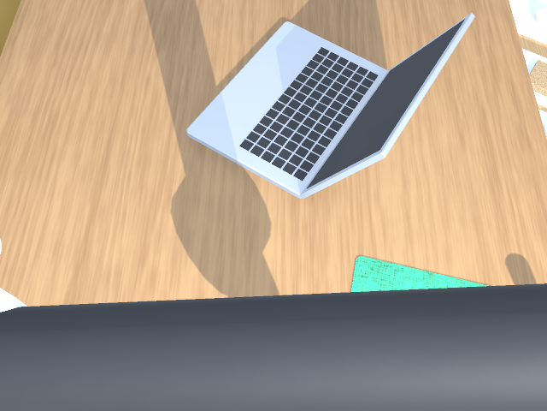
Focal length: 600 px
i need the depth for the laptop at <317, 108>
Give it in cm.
97.2

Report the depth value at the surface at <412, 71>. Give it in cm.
89.5

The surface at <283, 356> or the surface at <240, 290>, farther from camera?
surface at <240, 290>

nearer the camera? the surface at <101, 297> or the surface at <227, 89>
surface at <101, 297>

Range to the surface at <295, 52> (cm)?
103.5

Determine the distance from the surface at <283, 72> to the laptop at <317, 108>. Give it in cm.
9.2

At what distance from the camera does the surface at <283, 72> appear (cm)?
100.8

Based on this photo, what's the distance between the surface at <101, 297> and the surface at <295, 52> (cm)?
52.6

